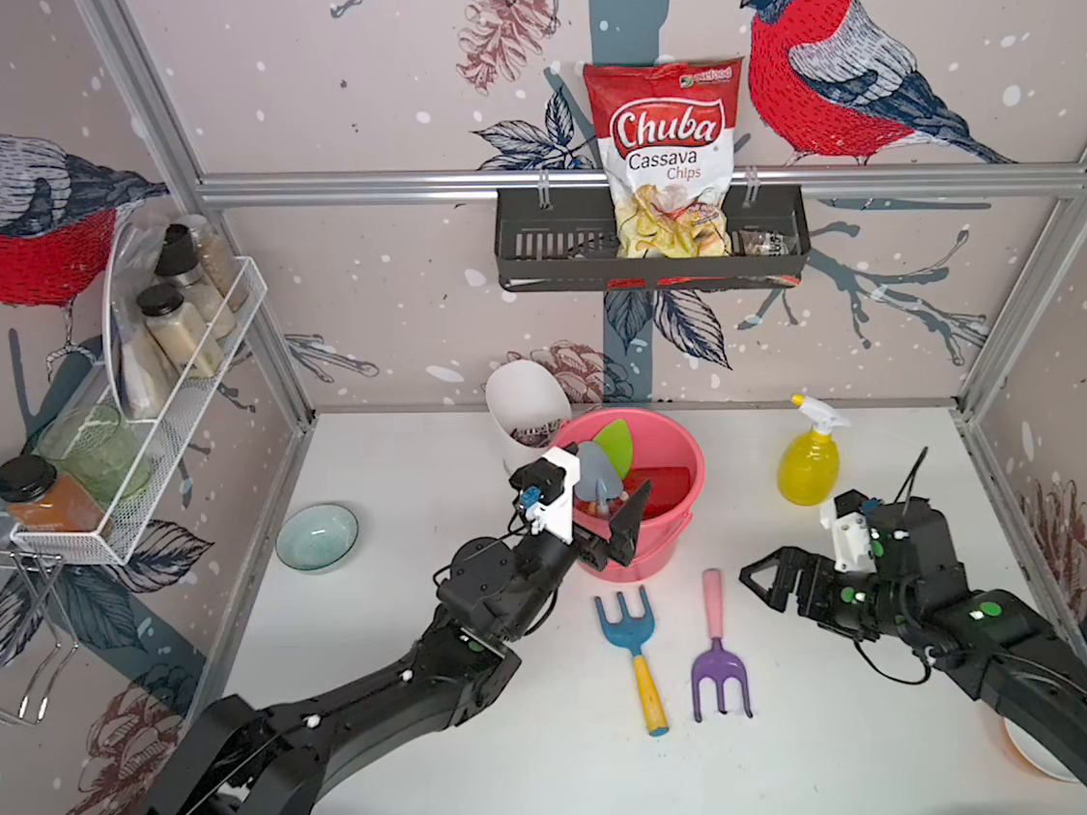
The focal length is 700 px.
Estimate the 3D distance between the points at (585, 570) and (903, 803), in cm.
49.1
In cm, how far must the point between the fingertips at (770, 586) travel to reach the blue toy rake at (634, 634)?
21.5
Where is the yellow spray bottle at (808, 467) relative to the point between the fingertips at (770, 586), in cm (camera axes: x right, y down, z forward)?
13.3, -13.6, 30.5
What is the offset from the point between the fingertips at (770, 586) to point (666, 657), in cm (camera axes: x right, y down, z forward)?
-10.8, 11.7, 12.7
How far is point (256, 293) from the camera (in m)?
0.936
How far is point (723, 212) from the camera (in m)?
0.891
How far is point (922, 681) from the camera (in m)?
0.654
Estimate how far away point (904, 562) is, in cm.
62.2
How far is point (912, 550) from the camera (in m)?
0.609
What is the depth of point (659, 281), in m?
0.918
